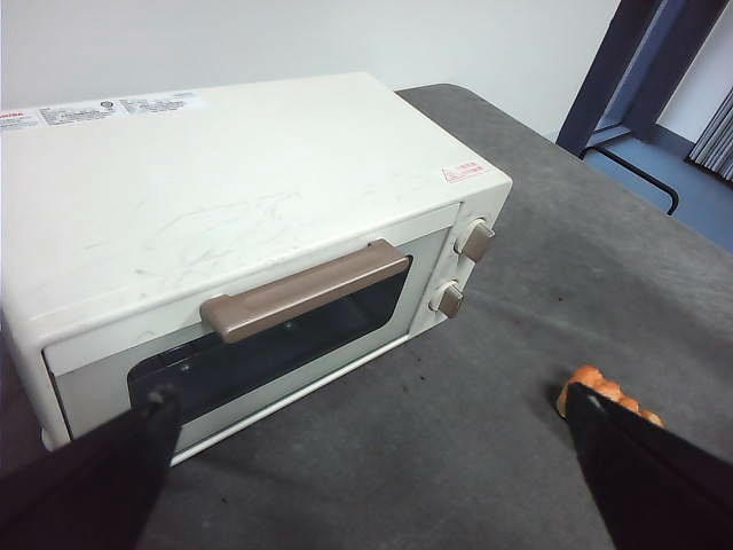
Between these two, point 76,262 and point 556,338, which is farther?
point 556,338

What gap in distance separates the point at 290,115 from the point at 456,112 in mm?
675

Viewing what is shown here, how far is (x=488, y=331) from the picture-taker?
1.960ft

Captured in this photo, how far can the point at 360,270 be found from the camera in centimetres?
33.0

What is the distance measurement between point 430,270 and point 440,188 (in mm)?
83

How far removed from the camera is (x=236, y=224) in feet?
1.04

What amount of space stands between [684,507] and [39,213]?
1.056ft

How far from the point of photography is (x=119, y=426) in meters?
0.10

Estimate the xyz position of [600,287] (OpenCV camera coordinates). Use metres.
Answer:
(0.307, 0.015, 0.710)

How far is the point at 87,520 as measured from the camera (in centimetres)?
8.8

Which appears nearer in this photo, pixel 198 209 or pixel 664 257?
pixel 198 209

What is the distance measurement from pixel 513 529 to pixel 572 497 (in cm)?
7.1

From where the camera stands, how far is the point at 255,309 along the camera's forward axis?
11.32 inches

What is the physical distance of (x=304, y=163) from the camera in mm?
384

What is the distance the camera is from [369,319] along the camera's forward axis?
0.45 meters

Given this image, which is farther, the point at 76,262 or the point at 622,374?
the point at 622,374

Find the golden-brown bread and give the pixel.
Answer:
(607, 393)

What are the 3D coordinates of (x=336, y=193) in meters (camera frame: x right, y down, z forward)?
(-0.027, -0.058, 0.365)
